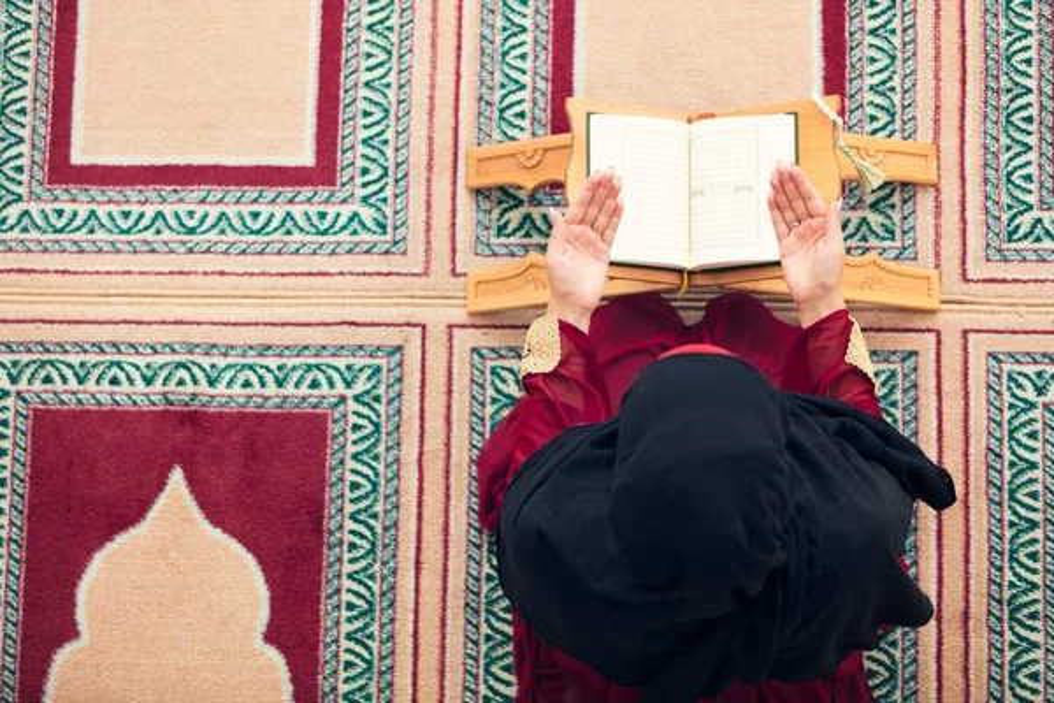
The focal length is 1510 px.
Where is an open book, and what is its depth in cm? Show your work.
Location: (693, 187)
Edges: (587, 171), (766, 195)
Size in the image = √((766 − 587)² + (195 − 171)²) = 181 px
Actual size ≈ 22.1 cm
Distance from the camera = focal length × actual size / size in the image = 1510 × 22.1 / 181 = 184.4 cm
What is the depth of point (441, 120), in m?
1.990
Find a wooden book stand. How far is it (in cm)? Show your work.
Location: (756, 280)
Edges: (471, 188), (935, 181)
Size in the image = √((935 − 471)² + (188 − 181)²) = 464 px
Actual size ≈ 58.8 cm
Distance from the camera = focal length × actual size / size in the image = 1510 × 58.8 / 464 = 191.4 cm
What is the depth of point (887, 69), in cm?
196.9
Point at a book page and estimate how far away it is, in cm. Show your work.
Location: (736, 187)
Edges: (722, 264), (749, 118)
Size in the image = √((749 − 722)² + (264 − 118)²) = 148 px
Actual size ≈ 18.0 cm
Distance from the camera = focal length × actual size / size in the image = 1510 × 18.0 / 148 = 183.6 cm
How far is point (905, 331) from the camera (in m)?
1.946
